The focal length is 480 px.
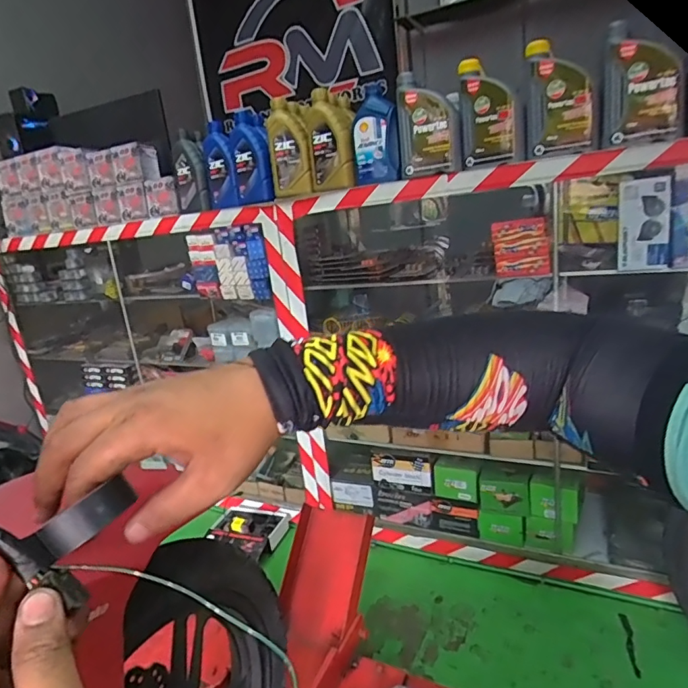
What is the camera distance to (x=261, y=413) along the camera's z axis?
30.5 centimetres

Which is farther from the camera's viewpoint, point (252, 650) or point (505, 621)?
point (505, 621)

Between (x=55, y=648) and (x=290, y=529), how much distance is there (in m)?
1.459

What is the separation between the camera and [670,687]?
3.219 ft

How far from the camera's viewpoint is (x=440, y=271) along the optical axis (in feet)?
4.097

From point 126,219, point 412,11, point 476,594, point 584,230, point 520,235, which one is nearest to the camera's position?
point 520,235

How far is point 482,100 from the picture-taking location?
41.14 inches

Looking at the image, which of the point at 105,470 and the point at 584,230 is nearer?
the point at 105,470

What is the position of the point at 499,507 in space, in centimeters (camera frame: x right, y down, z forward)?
(41.1, 43.2, 128.3)

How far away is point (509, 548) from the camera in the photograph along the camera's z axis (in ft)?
4.246

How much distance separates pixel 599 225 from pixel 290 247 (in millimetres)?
1489

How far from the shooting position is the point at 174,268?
5.885 feet

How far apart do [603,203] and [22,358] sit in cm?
256.1

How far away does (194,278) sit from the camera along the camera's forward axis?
1543 millimetres

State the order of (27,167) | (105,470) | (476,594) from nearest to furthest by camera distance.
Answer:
(105,470) → (476,594) → (27,167)

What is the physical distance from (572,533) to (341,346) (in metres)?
1.172

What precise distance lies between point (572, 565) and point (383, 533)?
512 millimetres

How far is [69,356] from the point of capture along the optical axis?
80.50 inches

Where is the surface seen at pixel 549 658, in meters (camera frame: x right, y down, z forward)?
(0.446, 0.683, 1.052)

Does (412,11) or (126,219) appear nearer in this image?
(126,219)

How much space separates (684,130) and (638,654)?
3.595 feet

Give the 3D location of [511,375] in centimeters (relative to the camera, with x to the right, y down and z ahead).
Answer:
(11.9, 2.2, 34.4)

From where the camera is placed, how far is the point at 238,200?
4.454ft
